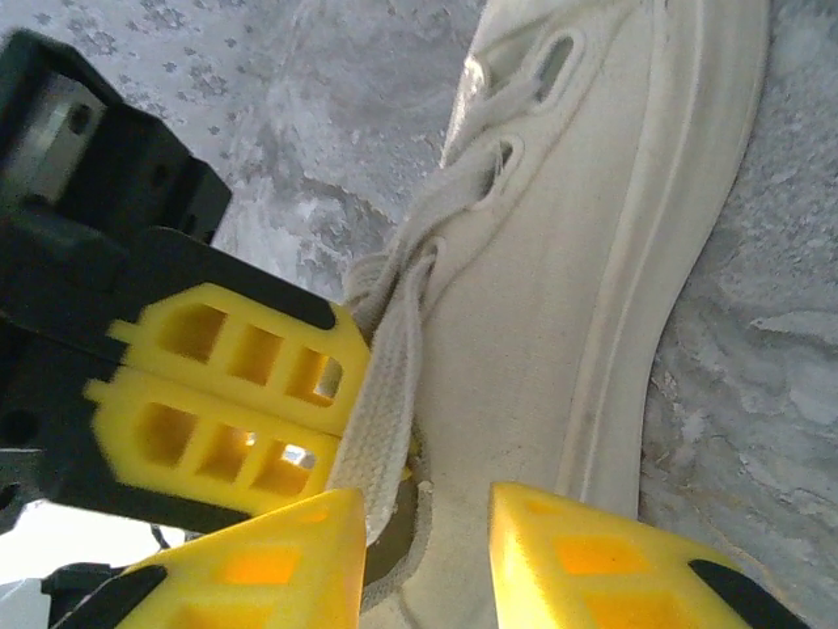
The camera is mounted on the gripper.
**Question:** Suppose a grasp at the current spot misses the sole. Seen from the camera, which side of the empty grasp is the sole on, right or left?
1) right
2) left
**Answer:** 1

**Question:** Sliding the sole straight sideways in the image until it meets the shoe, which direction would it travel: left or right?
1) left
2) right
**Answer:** 1

